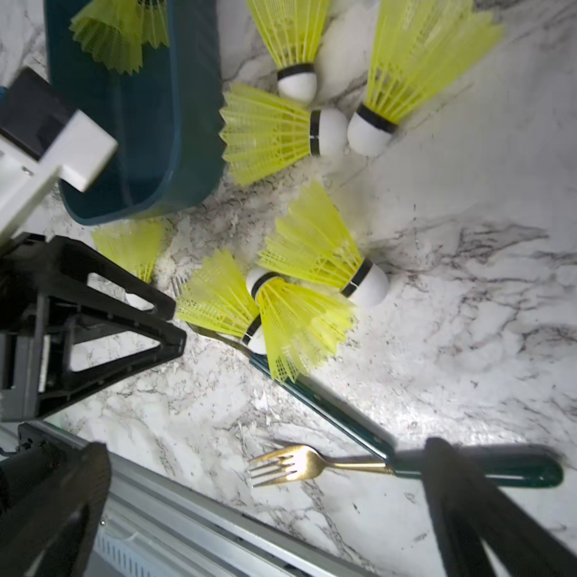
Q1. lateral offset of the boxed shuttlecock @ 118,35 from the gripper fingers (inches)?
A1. 5.4 inches left.

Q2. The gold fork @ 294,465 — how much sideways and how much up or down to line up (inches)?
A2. 0.9 inches right, 5.8 inches down.

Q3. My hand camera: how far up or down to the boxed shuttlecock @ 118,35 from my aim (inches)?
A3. 5.7 inches up.

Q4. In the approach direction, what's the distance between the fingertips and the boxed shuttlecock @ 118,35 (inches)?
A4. 11.7 inches.

